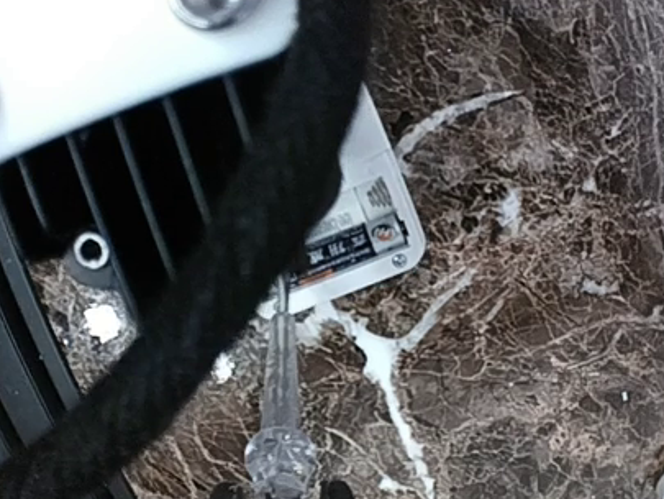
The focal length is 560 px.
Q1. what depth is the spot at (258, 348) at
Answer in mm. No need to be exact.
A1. I'd say 192 millimetres.

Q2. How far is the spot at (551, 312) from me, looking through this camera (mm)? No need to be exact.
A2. Roughly 192 millimetres.

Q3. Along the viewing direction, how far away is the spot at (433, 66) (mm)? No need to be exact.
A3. About 169 millimetres.

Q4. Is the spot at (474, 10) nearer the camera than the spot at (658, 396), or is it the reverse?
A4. The spot at (474, 10) is nearer.

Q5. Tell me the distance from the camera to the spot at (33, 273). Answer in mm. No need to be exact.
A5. Around 183 millimetres.

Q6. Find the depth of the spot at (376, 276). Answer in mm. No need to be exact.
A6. That's 159 millimetres.

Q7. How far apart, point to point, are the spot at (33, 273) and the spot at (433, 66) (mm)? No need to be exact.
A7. 155 millimetres or so.

